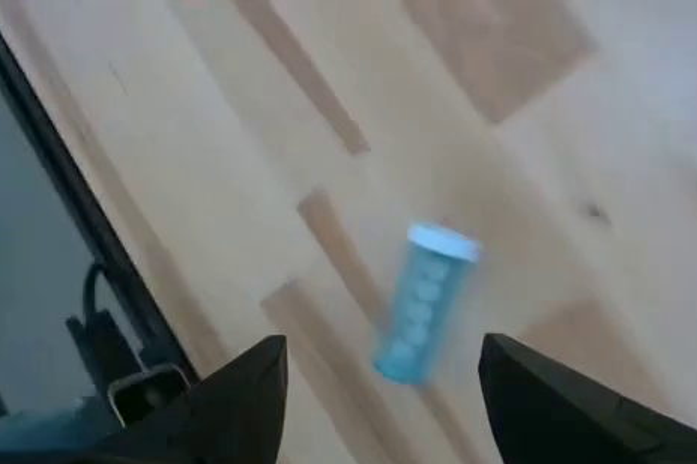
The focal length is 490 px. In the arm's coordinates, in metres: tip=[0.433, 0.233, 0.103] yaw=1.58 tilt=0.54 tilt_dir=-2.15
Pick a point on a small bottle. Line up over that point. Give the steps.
Small bottle: pixel (443, 250)
Going straight down, the gripper lands at: (475, 302)
Error right in the picture: about -0.007 m
Error up in the picture: about 0.022 m
Picture right, in the arm's axes = (cos(yaw), sin(yaw)) = (cos(1.58), sin(1.58)) = (-0.009, 1.000)
Picture up, in the arm's axes = (-sin(yaw), cos(yaw)) = (-1.000, -0.009)
Move = error right * picture right + error up * picture up = -0.007 * (-0.009, 1.000) + 0.022 * (-1.000, -0.009) = (-0.022, -0.007) m
New position = tip + move = (0.433, 0.233) + (-0.022, -0.007) = (0.411, 0.226) m
Length of the move = sqrt((-0.022)^2 + (-0.007)^2) = 0.023 m
Lined up already (within 0.02 m)? 0.023 >= 0.02, so no
